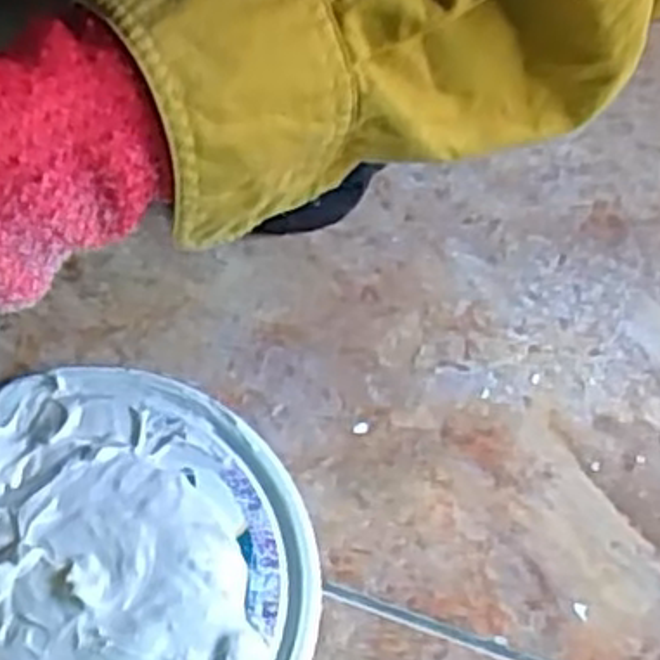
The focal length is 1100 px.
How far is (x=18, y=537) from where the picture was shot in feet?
1.307

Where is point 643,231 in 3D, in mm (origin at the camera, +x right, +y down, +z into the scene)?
(142, -44, 522)

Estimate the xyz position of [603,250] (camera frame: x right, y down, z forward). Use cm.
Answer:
(12.3, -3.5, 51.6)

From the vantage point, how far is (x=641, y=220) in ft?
1.723

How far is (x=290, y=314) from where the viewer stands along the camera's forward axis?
18.98 inches

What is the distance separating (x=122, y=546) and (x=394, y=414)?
13.3 centimetres

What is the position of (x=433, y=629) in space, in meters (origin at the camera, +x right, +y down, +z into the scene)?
(0.041, 0.119, 0.437)

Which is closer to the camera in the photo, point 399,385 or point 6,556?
point 6,556

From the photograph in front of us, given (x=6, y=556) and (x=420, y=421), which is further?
(x=420, y=421)

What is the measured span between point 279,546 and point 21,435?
0.369 ft

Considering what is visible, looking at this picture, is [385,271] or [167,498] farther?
[385,271]

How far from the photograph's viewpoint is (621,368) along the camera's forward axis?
0.494 m

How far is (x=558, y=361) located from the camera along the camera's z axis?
0.491 metres

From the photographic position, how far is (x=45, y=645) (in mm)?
383

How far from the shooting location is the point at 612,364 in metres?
0.495

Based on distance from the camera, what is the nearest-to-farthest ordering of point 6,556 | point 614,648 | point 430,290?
point 6,556 < point 614,648 < point 430,290

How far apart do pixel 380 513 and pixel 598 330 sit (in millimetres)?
131

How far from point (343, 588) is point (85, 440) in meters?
0.120

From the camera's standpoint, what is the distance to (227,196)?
11.95 inches

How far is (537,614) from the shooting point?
44.5 centimetres

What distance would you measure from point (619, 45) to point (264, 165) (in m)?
0.104

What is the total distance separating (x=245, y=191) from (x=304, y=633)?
0.196 metres

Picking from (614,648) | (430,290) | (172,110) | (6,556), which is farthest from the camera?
(430,290)
